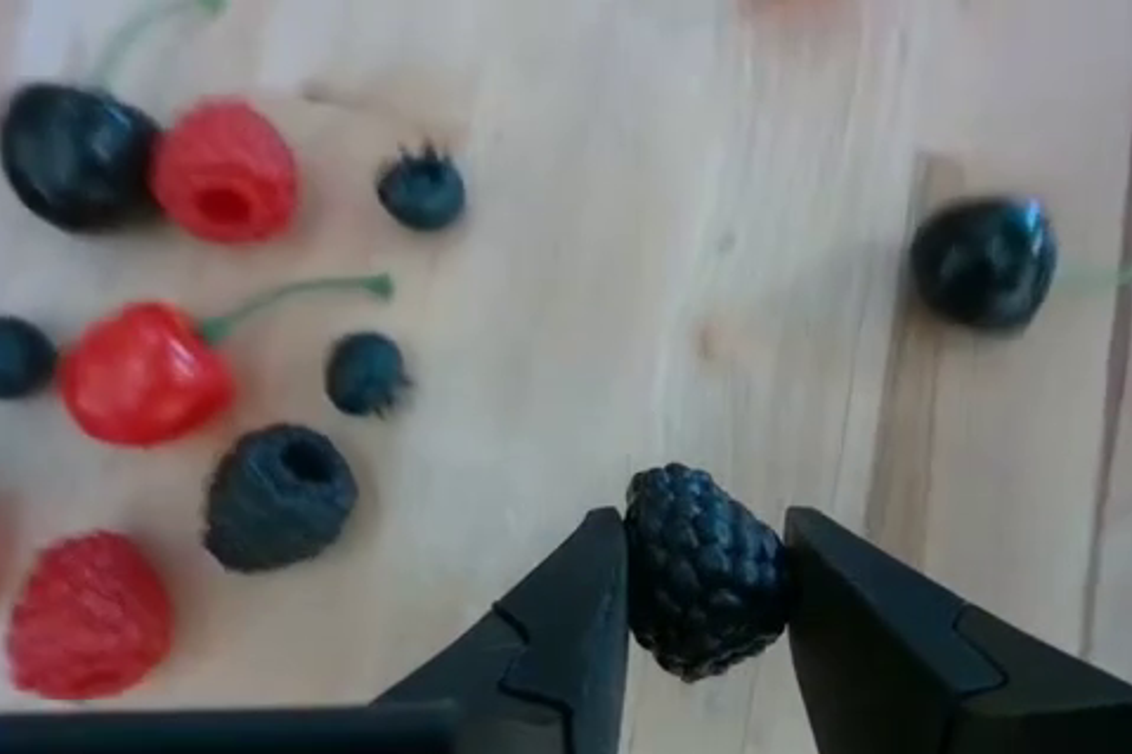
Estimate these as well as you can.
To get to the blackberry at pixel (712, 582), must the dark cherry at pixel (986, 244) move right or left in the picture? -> Left
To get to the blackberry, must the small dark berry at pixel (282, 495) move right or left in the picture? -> Right
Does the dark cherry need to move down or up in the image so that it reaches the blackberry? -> Down
